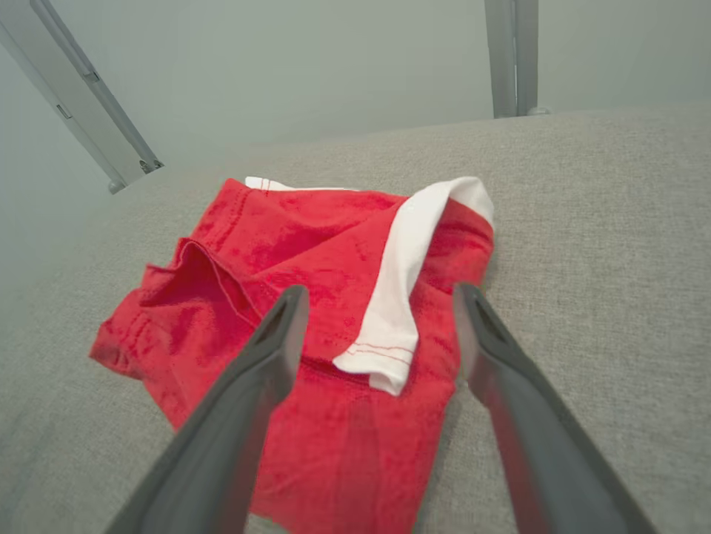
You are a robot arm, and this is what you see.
does the garment at (330,297) exceed 10 cm in distance from the camera
A: Yes
B: No
A: Yes
Compute the depth of point (318,473) in camera coordinates.
A: 12.2 cm
B: 8.5 cm
A: 12.2 cm
Can you measure point (516,243) to the garment at (330,297)?
A: 11.0 cm
B: 6.4 cm
A: 11.0 cm
what's the real distance point (18,486) to point (226,414)
A: 25.2 cm
B: 17.3 cm
C: 11.8 cm
A: 25.2 cm
